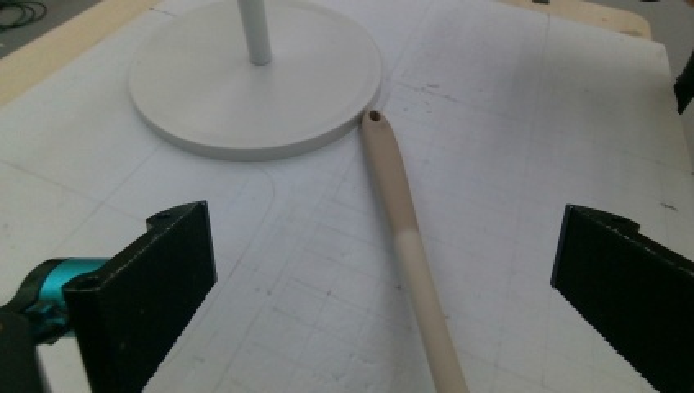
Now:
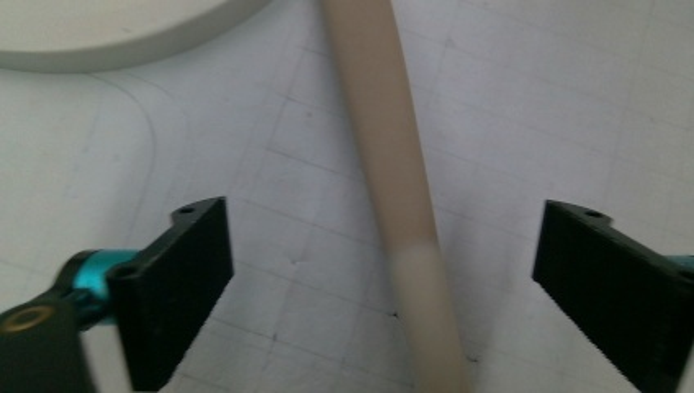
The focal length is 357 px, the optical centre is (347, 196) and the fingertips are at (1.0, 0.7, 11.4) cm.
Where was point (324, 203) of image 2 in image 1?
[360, 227]
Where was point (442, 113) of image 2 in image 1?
[424, 192]
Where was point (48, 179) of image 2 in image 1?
[217, 205]
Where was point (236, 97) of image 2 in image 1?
[318, 177]
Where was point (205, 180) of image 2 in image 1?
[298, 212]
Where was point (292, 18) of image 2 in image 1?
[348, 147]
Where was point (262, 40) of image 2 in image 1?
[333, 154]
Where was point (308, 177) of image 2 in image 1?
[352, 214]
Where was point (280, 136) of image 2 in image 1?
[339, 195]
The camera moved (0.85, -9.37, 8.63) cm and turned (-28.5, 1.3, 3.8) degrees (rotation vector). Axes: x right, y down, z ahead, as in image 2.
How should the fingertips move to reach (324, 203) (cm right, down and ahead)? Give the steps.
Same point in image 1: (360, 227)
Lens distortion: small
With the camera's turn undone = (360, 227) rotated by (28.5, -1.3, -3.8) degrees = (348, 40)
Parallax in y = 40 − 203 = -163 px
Pixels from centre = 40 − 196 = -156 px
Depth = (focal length × move down − pixels from centre × move ahead) ÷ parallax = (357 × (-9.37) − (-156) × 8.63) ÷ (-163) = (-3345.09 − (-1346.28)) ÷ (-163) = -1998.81 ÷ (-163) = 12.3 cm
Right of the camera = (x − centre x) × depth ÷ focal length = (324 − 347) × 12.3 ÷ 357 = -0.8 cm
Down from the camera = (y − centre y) × depth ÷ focal length = (203 − 196) × 12.3 ÷ 357 = 0.2 cm
From the fingertips = (right, down, depth) − fingertips = (-0.8, 0.2, 12.3) − (1.0, 0.7, 11.4) = (-1.8, -0.5, 0.9) cm
If I closed now, would that point be between the fingertips? maybe
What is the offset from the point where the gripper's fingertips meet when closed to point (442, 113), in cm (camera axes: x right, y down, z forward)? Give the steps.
Same point in image 1: (424, 192)
Lens distortion: small
With the camera's turn undone = (424, 192) rotated by (28.5, -1.3, -3.8) degrees = (419, -8)
Parallax in y = -8 − 113 = -121 px
Pixels from centre = -8 − 196 = -204 px
Depth = (focal length × move down − pixels from centre × move ahead) ÷ parallax = (357 × (-9.37) − (-204) × 8.63) ÷ (-121) = (-3345.09 − (-1760.52)) ÷ (-121) = -1584.57 ÷ (-121) = 13.1 cm
Right of the camera = (x − centre x) × depth ÷ focal length = (442 − 347) × 13.1 ÷ 357 = 3.5 cm
Down from the camera = (y − centre y) × depth ÷ focal length = (113 − 196) × 13.1 ÷ 357 = -3.0 cm
From the fingertips = (right, down, depth) − fingertips = (3.5, -3.0, 13.1) − (1.0, 0.7, 11.4) = (2.5, -3.7, 1.7) cm
If I closed now, would that point be between the fingertips? no
